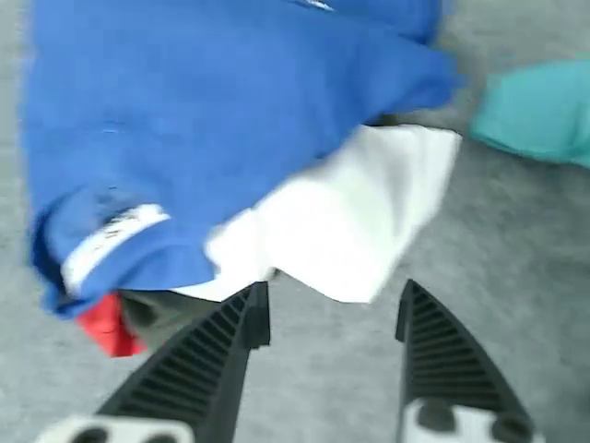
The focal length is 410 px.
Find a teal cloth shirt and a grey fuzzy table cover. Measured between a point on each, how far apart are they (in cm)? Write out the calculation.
Teal cloth shirt: at (539, 111), depth ≈ 26.4 cm
Grey fuzzy table cover: at (516, 277), depth ≈ 26.6 cm
Offset in the image plane ≈ 10.6 cm
Depth offset = 26.6 − 26.4 = 0.2 cm
Straight-line distance = √(offset in the image plane² + depth offset²) = √(10.6² + 0.2²) = 10.6 cm
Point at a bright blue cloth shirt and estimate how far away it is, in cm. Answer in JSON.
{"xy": [212, 120], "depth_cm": 16.7}
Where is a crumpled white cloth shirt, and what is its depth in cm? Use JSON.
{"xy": [350, 221], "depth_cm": 21.2}
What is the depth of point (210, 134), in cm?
16.8
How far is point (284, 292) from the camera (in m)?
0.293
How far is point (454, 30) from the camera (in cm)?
28.0
